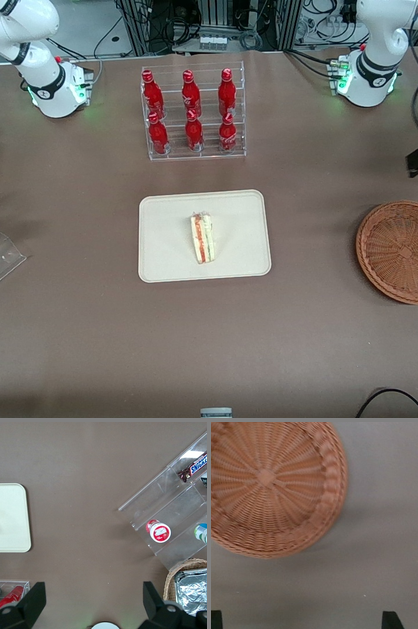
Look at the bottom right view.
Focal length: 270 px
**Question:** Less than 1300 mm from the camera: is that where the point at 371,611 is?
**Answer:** Yep

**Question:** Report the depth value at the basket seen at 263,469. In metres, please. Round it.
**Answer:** 0.51

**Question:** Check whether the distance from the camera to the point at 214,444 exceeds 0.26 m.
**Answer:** Yep

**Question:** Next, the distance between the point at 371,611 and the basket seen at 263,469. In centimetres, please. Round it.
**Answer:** 38

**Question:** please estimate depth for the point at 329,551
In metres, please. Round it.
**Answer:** 0.56

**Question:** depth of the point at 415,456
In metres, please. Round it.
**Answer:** 0.50

